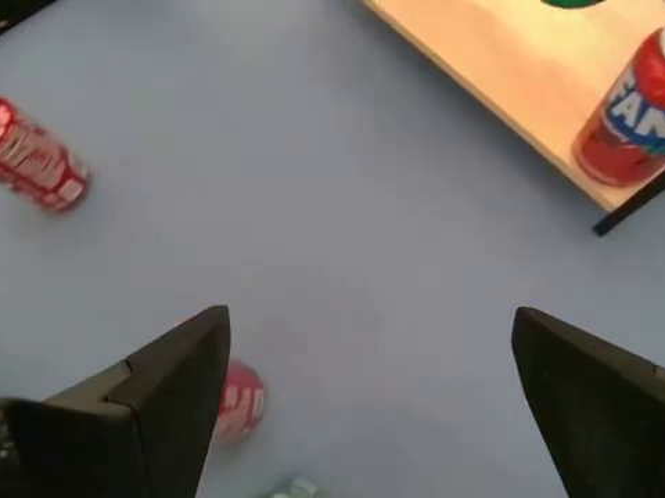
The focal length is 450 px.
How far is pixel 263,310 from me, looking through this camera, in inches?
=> Pixel 263,310 sits about 15.8 inches away.
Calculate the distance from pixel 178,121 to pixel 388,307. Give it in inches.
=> 12.0 inches or so.
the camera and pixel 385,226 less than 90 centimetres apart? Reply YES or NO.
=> YES.
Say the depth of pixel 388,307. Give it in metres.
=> Around 0.391 metres.
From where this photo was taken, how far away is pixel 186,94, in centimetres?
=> The camera is 50.0 centimetres from pixel 186,94.
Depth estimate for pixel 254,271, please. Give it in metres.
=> Around 0.416 metres.
